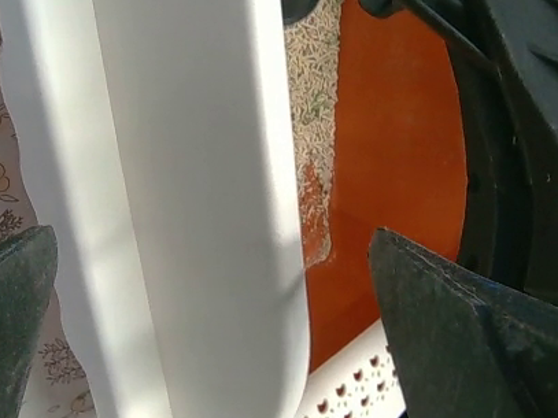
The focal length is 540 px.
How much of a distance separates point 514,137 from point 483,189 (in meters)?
0.02

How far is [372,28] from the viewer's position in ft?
1.19

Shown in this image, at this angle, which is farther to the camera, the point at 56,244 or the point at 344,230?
the point at 344,230

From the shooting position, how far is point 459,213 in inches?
14.82

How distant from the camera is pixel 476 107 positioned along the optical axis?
0.700ft

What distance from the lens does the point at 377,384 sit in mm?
322

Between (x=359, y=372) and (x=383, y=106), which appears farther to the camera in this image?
(x=383, y=106)

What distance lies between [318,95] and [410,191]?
9.7 centimetres

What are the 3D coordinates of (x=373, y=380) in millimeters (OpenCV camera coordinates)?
(53, 97, 320)

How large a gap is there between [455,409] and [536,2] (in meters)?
0.16

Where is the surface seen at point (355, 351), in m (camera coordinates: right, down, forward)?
(0.042, 0.078, 0.309)

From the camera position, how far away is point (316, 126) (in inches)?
15.49

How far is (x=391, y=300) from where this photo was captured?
0.14 m

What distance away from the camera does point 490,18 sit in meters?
0.19

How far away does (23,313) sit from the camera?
12.1 centimetres

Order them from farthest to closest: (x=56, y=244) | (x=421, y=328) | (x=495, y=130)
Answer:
(x=495, y=130)
(x=56, y=244)
(x=421, y=328)

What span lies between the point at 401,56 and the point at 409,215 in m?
0.12

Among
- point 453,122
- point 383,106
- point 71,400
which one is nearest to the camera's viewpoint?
point 71,400

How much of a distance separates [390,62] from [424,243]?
133mm

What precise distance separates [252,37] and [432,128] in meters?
0.28

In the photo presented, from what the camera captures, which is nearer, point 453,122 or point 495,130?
point 495,130

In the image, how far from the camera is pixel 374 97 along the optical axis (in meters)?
0.39

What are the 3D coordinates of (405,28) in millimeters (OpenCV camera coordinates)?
(80, -116, 348)
